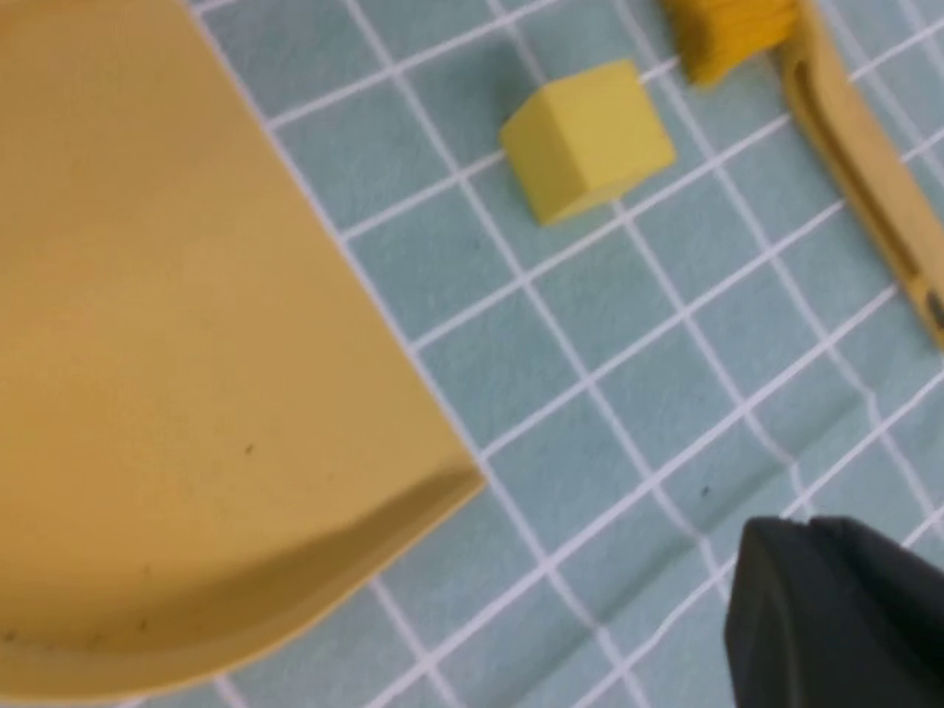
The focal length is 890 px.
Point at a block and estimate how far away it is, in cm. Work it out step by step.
Position in the image: (590, 140)
Opposite edges: (515, 173), (653, 107)
Apparent span = √((653 - 515)² + (173 - 107)²) = 153 px
Physical span ≈ 4.8 cm
Depth = focal length × physical span / apparent span = 890 × 4.8 / 153 = 27.9 cm
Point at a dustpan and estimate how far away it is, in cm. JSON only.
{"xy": [179, 370], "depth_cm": 25.1}
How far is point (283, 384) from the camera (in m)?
0.261
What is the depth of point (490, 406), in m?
0.283
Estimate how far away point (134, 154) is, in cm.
25.8
